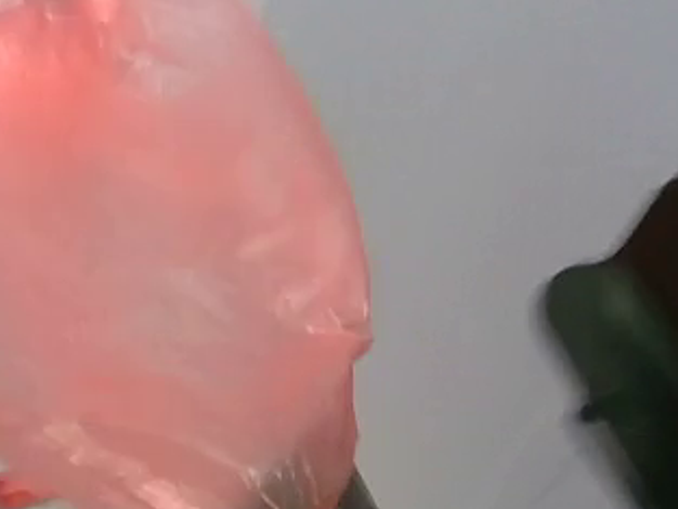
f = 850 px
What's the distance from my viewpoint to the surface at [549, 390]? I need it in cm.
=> 54.2 centimetres.
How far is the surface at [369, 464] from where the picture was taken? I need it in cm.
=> 68.5 centimetres.
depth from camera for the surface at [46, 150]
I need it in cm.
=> 14.6 centimetres.
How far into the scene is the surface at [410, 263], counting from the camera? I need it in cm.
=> 62.4 centimetres.
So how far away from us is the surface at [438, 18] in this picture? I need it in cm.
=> 57.8 centimetres.
